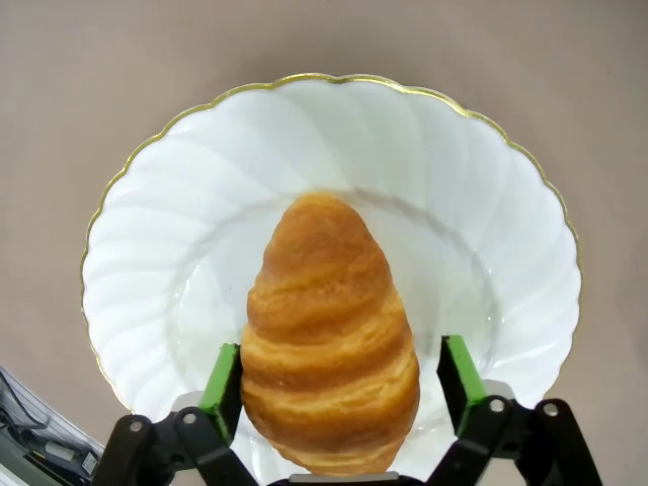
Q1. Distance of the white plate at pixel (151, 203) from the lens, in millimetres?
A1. 119 mm.

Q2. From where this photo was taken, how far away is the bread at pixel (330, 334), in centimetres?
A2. 10.7 cm.

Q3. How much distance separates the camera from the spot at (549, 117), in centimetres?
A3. 11.2 cm.

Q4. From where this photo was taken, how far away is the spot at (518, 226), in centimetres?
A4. 11.8 cm.

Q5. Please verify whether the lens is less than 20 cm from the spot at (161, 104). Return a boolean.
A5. True

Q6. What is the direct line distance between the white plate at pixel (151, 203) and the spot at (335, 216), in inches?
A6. 2.6 in.

